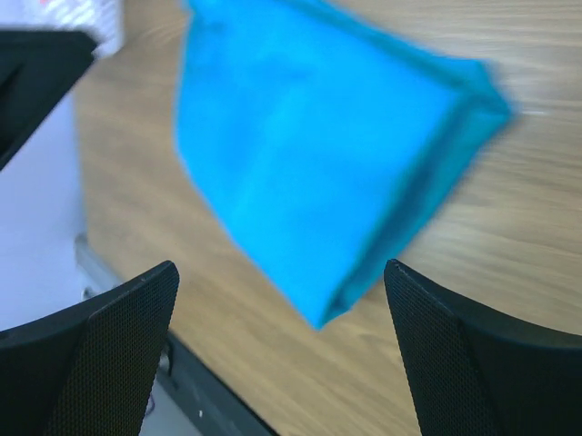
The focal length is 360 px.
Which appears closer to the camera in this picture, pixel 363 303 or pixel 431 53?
pixel 431 53

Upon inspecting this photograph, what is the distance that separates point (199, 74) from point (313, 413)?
340mm

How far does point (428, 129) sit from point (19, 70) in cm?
21.8

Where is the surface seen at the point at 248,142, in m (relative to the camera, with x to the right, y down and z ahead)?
(-0.036, -0.062, 0.284)

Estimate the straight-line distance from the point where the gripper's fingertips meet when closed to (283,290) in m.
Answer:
0.134

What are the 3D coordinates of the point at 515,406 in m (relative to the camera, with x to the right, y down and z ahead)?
(0.039, 0.033, 0.062)

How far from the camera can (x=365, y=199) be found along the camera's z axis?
0.228 m

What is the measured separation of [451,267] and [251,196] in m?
0.157

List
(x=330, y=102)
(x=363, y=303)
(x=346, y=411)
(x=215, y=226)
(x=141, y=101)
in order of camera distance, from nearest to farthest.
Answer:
(x=330, y=102) < (x=363, y=303) < (x=346, y=411) < (x=215, y=226) < (x=141, y=101)

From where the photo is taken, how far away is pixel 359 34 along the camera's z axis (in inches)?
8.83

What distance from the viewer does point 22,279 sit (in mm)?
718

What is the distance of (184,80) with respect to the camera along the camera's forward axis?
1.067 ft

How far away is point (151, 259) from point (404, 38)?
45.4 cm

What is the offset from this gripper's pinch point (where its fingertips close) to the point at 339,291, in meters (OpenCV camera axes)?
(0.039, 0.031, 0.103)

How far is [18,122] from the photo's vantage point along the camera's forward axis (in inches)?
7.29

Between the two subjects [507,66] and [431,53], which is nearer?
[507,66]

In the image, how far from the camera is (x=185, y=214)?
43.9 centimetres

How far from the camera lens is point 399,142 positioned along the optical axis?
0.697ft

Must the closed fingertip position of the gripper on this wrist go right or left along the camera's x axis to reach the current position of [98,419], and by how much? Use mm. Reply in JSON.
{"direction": "left", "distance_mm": 42}

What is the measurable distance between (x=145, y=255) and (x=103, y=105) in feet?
0.780

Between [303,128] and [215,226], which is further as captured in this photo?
[215,226]

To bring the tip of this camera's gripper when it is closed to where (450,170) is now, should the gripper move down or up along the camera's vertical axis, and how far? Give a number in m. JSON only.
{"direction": "up", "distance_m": 0.049}

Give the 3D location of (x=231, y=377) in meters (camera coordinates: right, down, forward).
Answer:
(-0.078, 0.198, 0.446)

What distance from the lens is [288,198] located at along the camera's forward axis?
265mm

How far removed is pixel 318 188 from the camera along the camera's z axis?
0.248 meters

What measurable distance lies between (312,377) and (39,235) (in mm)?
655

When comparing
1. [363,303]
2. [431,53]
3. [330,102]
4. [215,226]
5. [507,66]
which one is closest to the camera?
[507,66]
